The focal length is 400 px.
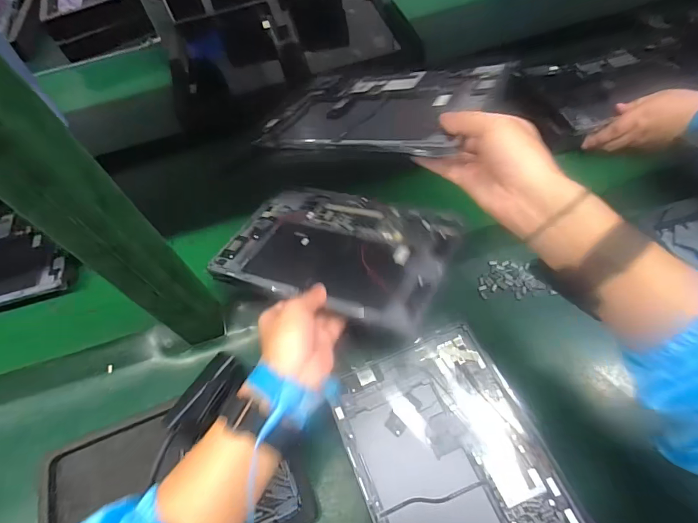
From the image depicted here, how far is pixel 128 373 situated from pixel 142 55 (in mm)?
718

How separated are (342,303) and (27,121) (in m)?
0.269

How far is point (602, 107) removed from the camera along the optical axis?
2.030 ft

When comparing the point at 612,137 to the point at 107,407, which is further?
the point at 612,137

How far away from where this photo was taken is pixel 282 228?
1.605 feet

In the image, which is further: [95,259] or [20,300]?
[20,300]

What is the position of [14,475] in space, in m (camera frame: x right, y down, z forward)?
(-0.347, 0.223, 0.413)

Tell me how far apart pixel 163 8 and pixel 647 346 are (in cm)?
96.9

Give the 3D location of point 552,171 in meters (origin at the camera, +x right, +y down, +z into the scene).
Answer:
(0.142, -0.062, 0.280)

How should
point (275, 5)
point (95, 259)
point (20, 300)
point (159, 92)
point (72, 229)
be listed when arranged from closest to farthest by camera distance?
point (72, 229), point (95, 259), point (20, 300), point (159, 92), point (275, 5)

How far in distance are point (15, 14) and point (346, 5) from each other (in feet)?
2.423

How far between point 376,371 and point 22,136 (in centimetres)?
34.3

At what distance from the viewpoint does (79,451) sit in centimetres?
40.4

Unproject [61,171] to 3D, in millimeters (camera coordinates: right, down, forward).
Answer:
(-164, -51, 227)

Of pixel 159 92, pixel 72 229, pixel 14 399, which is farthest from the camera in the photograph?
pixel 159 92

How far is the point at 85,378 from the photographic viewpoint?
1.505 ft

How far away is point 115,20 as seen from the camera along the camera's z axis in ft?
2.607

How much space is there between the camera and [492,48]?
687 mm

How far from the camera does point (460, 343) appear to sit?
427mm

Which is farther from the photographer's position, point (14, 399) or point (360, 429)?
point (14, 399)

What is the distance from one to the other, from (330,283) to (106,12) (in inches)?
30.71

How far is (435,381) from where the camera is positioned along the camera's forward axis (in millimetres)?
411

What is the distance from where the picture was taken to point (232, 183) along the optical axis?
0.670m
